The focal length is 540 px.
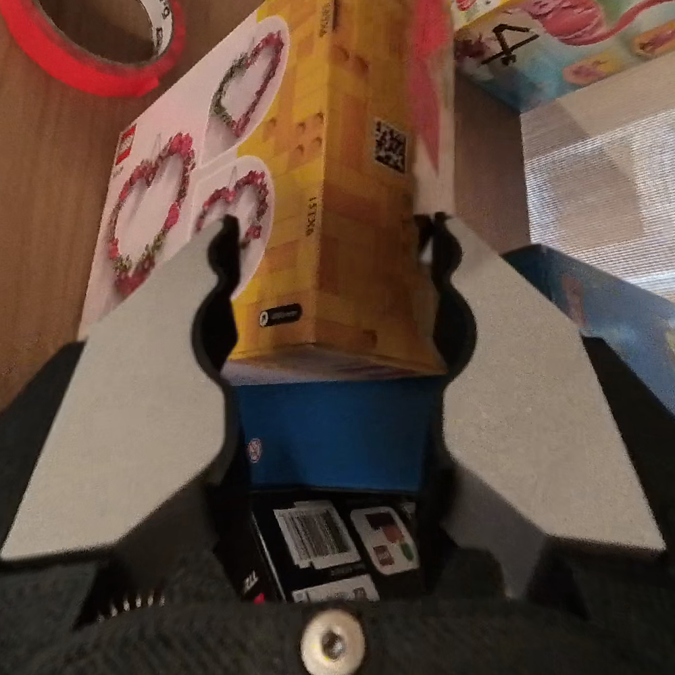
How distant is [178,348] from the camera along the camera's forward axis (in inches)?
3.61

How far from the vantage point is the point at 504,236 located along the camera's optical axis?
59.1 cm

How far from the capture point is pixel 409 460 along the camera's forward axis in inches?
7.85

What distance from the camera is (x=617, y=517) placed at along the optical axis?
6.8cm

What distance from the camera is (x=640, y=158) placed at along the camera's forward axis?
1.785 ft

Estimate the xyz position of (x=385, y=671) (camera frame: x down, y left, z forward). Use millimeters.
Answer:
(29, -4, 53)

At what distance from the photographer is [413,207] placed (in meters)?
0.167

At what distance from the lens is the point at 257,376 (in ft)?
0.671

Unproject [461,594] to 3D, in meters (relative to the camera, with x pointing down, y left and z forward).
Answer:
(0.026, -0.013, 0.061)

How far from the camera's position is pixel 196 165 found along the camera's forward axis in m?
0.210

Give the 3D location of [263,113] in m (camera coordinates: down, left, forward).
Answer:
(-0.078, 0.025, 0.178)

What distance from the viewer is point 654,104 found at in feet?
1.754
